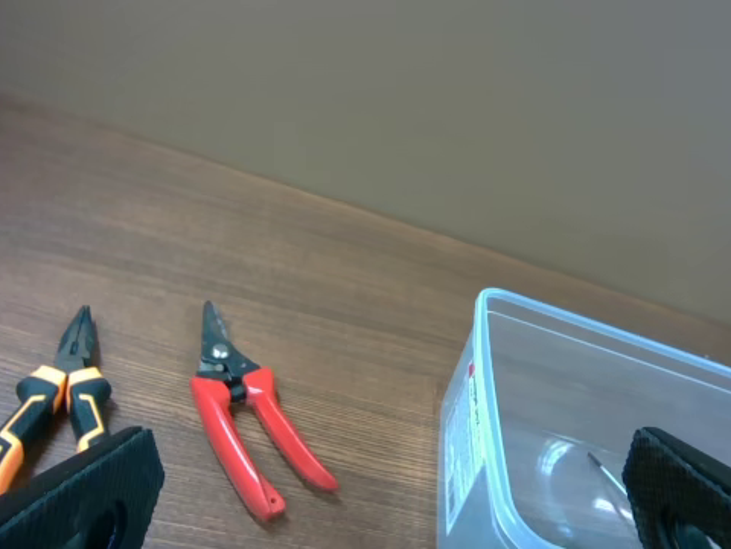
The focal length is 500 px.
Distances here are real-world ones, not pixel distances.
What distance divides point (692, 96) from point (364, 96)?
0.37 metres

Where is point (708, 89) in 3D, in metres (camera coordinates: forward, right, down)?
(0.519, 0.380, -0.205)

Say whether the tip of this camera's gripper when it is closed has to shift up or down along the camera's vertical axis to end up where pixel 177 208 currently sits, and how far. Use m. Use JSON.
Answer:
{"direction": "up", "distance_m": 0.099}

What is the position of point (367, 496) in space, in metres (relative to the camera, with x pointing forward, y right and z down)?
(0.285, 0.002, 0.128)

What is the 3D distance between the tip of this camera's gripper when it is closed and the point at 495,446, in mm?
129

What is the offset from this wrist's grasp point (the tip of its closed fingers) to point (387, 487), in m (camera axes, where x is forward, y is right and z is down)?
(0.199, 0.008, 0.093)

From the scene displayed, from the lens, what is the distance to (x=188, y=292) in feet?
1.30

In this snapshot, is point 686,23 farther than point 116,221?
Yes

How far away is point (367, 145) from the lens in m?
0.59

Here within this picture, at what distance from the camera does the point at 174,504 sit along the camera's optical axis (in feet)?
0.83

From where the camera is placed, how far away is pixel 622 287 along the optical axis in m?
0.66

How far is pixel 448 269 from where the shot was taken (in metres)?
0.56

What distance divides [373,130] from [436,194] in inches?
4.32

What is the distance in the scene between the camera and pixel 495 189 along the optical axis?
23.82 inches

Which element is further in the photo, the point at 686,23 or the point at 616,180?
the point at 616,180

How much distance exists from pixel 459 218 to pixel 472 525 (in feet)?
1.50

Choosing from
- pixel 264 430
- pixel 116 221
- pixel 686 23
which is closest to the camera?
pixel 264 430

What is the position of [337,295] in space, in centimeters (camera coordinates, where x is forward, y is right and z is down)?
(45.1, -2.5, 1.9)

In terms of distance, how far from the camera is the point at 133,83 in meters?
0.59

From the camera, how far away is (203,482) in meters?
0.27

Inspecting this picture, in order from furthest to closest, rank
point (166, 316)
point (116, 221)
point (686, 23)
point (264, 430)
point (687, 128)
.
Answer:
point (687, 128), point (686, 23), point (116, 221), point (166, 316), point (264, 430)

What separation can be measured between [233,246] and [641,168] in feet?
1.56

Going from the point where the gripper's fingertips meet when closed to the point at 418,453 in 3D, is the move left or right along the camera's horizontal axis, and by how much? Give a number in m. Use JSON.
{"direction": "right", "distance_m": 0.029}

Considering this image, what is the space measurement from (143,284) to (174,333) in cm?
6.1

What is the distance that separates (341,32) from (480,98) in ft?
0.55

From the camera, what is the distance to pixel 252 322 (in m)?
0.39

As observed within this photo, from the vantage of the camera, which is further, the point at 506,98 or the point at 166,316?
the point at 506,98
